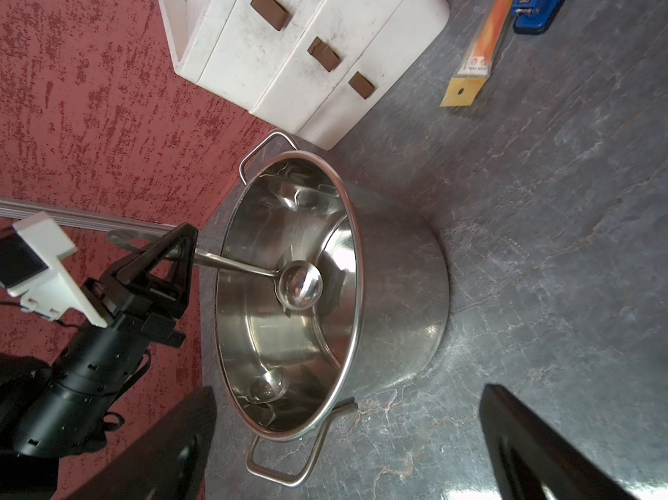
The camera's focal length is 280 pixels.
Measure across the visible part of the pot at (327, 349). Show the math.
Physical size ≈ 28.5 cm
Edges: (216, 294), (439, 342)
Apparent size = √((439 − 216)² + (342 − 294)²) = 228 px
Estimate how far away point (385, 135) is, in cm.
43.2
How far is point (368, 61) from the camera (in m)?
0.392
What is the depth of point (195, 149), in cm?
70.8
